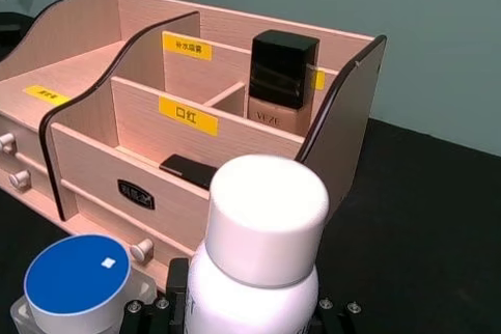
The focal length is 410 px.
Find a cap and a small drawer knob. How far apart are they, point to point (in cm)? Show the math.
Cap: pixel (268, 200), depth ≈ 11.3 cm
Small drawer knob: pixel (140, 251), depth ≈ 26.4 cm
Difference in the image plane ≈ 8.5 cm
Depth difference = 26.4 - 11.3 = 15.1 cm
Distance = √(difference in the image plane² + depth difference²) = √(8.5² + 15.1²) = 17.3 cm
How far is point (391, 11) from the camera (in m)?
0.429
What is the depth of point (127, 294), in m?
0.209
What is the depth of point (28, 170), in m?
0.331
